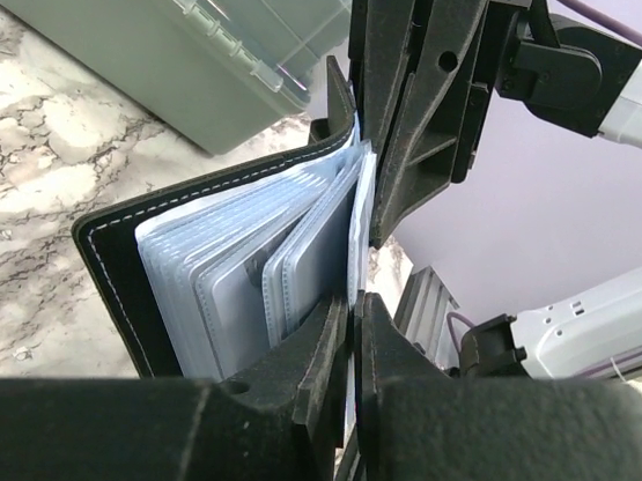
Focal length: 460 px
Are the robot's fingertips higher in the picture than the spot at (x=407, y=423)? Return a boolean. true
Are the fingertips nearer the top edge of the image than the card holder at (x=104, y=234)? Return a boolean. false
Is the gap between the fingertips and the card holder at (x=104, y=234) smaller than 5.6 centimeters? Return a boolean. false
